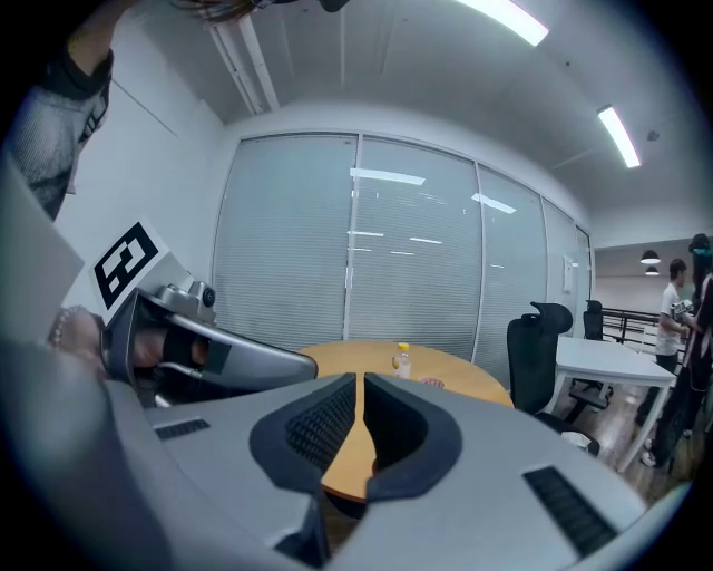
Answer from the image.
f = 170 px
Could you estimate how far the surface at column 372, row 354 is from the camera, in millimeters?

Estimated at 923 mm.

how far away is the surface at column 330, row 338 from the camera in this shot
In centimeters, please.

118.9 cm from the camera.

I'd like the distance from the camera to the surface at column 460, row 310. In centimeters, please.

Depth: 123.7 cm.

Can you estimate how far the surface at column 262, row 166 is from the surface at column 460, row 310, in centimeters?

It comes to 203.2 cm.

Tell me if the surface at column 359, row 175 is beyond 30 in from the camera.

yep

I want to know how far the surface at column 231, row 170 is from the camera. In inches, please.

Looks like 43.3 in.

